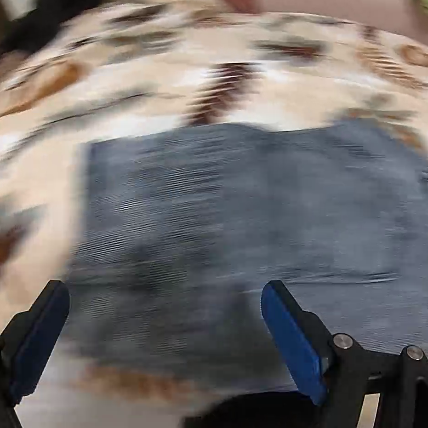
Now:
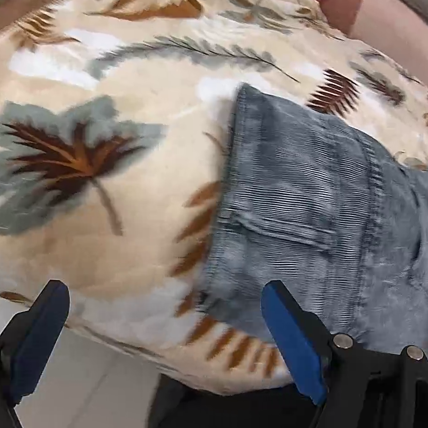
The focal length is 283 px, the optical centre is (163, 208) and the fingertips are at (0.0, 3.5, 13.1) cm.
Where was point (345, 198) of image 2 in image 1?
[170, 219]
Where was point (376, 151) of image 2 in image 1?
[225, 144]
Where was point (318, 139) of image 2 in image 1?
[143, 167]
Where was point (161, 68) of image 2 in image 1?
[47, 148]
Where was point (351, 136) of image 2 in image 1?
[187, 143]
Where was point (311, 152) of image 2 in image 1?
[136, 184]
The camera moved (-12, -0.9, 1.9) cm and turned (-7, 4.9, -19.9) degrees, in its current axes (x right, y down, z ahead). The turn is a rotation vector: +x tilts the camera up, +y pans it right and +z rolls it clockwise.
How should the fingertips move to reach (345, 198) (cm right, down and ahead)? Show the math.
Match in image 1: (170, 219)
Lens distortion: too large to triangulate
Estimated depth: about 14.5 cm
Right of the camera: about 11.0 cm
Down from the camera: about -0.6 cm
Offset = (right, down, depth) - fingertips = (11.0, -0.6, 14.5) - (0.0, 3.5, 13.1) = (11.0, -4.1, 1.4) cm
If I closed now, would that point be between the fingertips? no
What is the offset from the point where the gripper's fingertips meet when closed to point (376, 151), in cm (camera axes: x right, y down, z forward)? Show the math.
Match in image 1: (225, 144)
Lens distortion: too large to triangulate
Estimated depth: about 16.4 cm
Right of the camera: about 16.0 cm
Down from the camera: about -4.2 cm
Offset = (right, down, depth) - fingertips = (16.0, -4.2, 16.4) - (0.0, 3.5, 13.1) = (16.0, -7.7, 3.3) cm
If I closed now, would that point be between the fingertips? no
